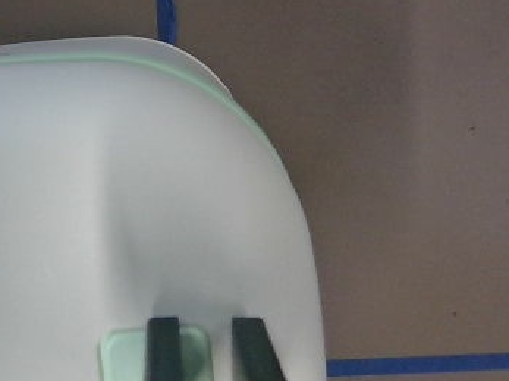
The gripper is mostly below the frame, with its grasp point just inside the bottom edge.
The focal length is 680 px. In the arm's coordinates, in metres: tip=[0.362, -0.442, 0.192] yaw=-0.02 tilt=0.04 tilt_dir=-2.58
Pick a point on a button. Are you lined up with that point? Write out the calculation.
Button: pixel (119, 362)
Spot straight below the gripper: (205, 353)
Gap right in the picture ≈ -0.021 m
Gap up in the picture ≈ -0.003 m
Picture right, in the arm's axes = (cos(yaw), sin(yaw)) = (cos(-0.02), sin(-0.02)) = (1.000, -0.020)
Picture up, in the arm's axes = (-sin(yaw), cos(yaw)) = (0.020, 1.000)
Move = gap right × picture right + gap up × picture up = -0.021 × (1.000, -0.020) + (-0.003) × (0.020, 1.000) = (-0.021, -0.003) m
Target = tip + move = (0.362, -0.442) + (-0.021, -0.003) = (0.341, -0.445) m
Length of the move = √((-0.021)² + (-0.003)²) = 0.021 m
Lined up (within 0.02 m)? 0.021 ≥ 0.02, so no
